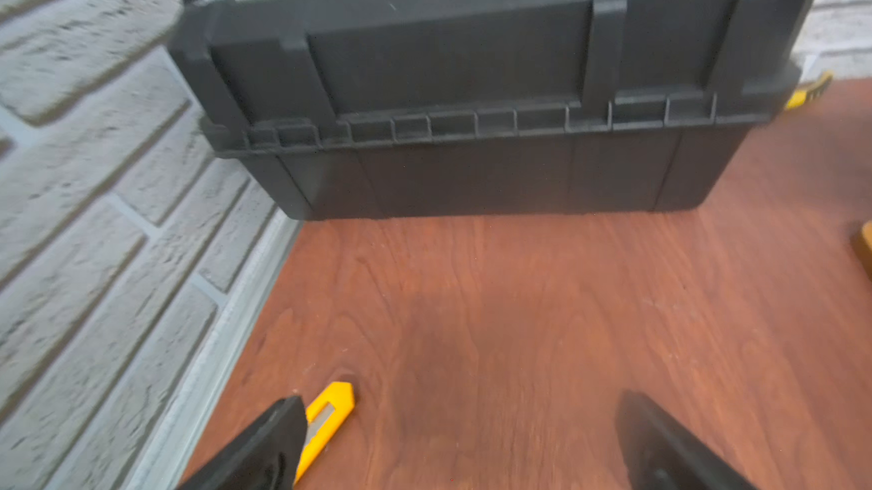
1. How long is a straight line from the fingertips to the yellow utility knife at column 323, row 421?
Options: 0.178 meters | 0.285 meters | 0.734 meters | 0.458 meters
0.178 meters
